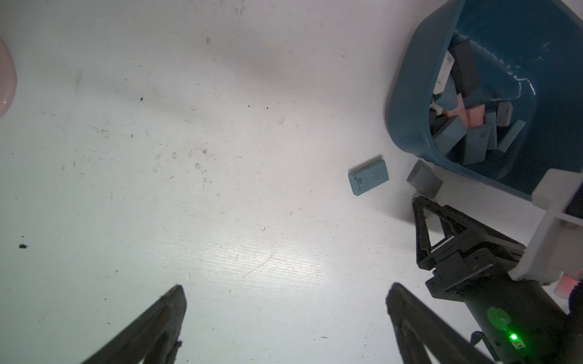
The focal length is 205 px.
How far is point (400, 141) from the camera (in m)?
0.218
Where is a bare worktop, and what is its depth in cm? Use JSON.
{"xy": [220, 126], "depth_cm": 19.9}
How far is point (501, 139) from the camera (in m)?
0.264
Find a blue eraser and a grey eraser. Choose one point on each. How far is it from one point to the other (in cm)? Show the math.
Blue eraser: at (368, 176), depth ≈ 23.5 cm
Grey eraser: at (424, 182), depth ≈ 25.9 cm
Gap in the image plane ≈ 8.1 cm
Depth gap = 25.9 - 23.5 = 2.4 cm
Total distance = √(gap in the image plane² + depth gap²) = √(8.1² + 2.4²) = 8.4 cm
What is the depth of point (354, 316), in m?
0.280
